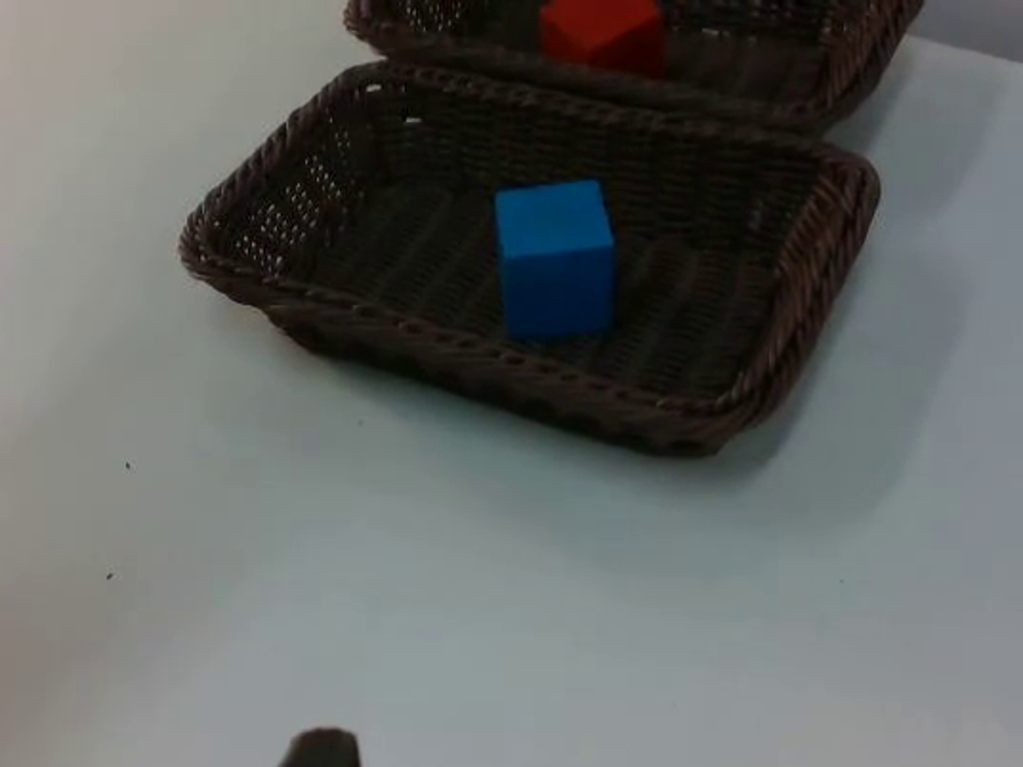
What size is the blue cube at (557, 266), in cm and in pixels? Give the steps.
Physical span ~ 6.9 cm
Opposite edges: (552, 186), (563, 334)
Span in the image = sqrt((563 - 552)**2 + (334 - 186)**2) = 148 px
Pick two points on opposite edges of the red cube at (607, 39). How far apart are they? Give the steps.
Physical span ~ 6.6 cm
Opposite edges: (542, 39), (665, 39)
Span in the image = 665 - 542 = 123 px
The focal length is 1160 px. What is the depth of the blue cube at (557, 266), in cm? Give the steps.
Distance = focal length * physical span / span in the image = 1160 * 6.9 / 148 = 54.1 cm
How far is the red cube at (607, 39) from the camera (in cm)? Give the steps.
Distance = focal length * physical span / span in the image = 1160 * 6.6 / 123 = 62.2 cm
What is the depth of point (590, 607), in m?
0.466
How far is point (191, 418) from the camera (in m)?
0.563
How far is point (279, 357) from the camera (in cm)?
58.5
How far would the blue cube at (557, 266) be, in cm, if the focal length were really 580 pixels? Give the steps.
Distance = focal length * physical span / span in the image = 580 * 6.9 / 148 = 27.0 cm
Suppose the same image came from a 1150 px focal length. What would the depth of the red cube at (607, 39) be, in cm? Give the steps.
Distance = focal length * physical span / span in the image = 1150 * 6.6 / 123 = 61.7 cm
